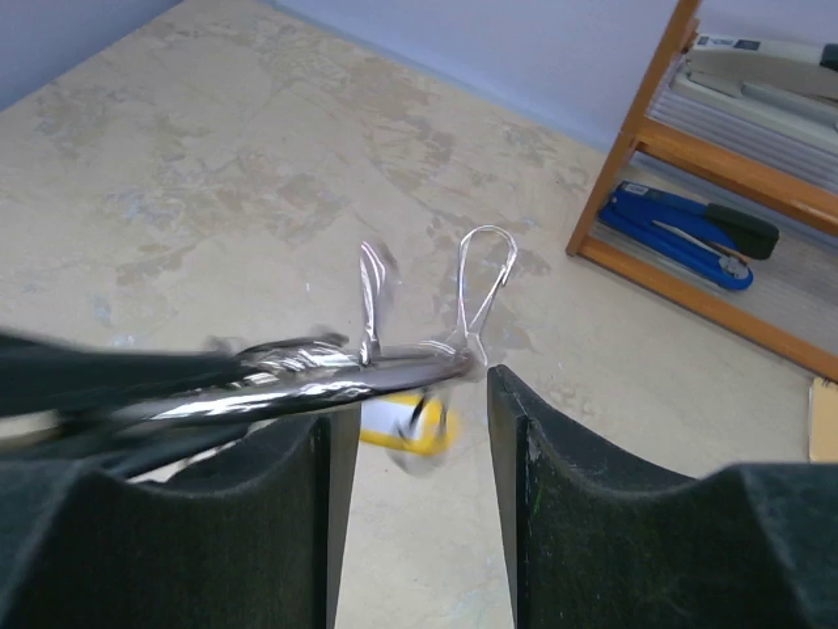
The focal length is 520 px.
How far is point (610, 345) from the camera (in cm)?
45.7
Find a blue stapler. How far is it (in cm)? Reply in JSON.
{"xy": [711, 239], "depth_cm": 46.8}
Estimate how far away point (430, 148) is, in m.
0.57
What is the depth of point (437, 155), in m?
0.56
